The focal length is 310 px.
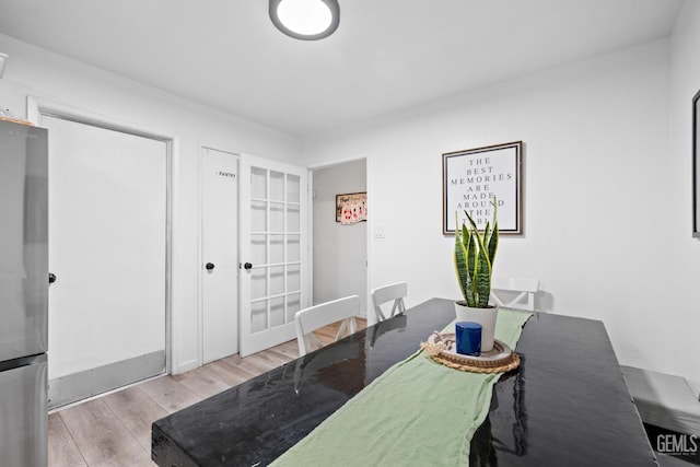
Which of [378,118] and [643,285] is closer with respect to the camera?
[643,285]

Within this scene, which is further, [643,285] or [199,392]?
[199,392]

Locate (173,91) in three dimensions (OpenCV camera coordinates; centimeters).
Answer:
(-150, -120, 260)

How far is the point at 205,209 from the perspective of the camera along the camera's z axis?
2.85 m

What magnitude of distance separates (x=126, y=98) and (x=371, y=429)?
285 cm

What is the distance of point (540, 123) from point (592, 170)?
492mm

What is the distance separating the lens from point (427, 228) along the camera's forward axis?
2.83 meters

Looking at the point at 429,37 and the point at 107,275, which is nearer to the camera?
the point at 429,37

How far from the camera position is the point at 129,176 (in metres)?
2.43

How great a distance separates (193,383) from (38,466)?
3.56ft

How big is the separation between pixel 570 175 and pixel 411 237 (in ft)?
4.30

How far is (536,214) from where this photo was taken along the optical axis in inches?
90.5

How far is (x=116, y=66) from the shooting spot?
7.25ft

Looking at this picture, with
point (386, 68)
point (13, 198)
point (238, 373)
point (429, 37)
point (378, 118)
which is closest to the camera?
point (13, 198)

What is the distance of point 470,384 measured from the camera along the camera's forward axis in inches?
36.2

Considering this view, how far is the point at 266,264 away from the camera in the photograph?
10.9 feet

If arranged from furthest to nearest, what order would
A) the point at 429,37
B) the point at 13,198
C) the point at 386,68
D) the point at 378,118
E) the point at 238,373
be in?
1. the point at 378,118
2. the point at 238,373
3. the point at 386,68
4. the point at 429,37
5. the point at 13,198

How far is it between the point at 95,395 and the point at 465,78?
3671 millimetres

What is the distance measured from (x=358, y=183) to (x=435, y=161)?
1731 mm

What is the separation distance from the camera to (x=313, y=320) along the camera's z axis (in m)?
1.38

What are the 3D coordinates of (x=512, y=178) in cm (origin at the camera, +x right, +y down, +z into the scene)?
(126, -42, 238)

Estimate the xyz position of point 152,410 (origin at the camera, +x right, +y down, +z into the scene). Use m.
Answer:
(-1.35, 1.21, 2.10)

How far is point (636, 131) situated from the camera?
1969 mm
